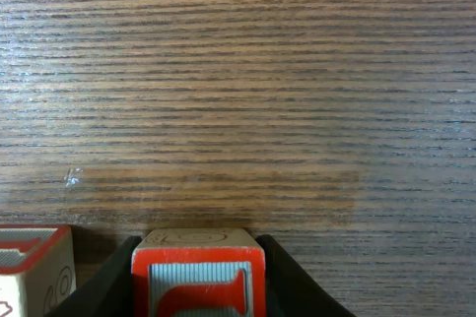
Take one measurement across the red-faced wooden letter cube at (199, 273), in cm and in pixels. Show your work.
True span ≈ 3.0 cm
Edges: (131, 273), (265, 273)
Span in the image = 265 - 131 = 134 px
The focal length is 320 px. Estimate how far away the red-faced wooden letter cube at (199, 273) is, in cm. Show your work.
Distance from the camera = focal length * true span / span in the image = 320 * 3.0 / 134 = 7.2 cm
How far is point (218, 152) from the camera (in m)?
0.098
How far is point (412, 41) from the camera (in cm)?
9.4
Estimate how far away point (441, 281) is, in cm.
10.3
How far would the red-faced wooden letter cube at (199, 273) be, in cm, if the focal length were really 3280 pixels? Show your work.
Distance from the camera = focal length * true span / span in the image = 3280 * 3.0 / 134 = 73.4 cm
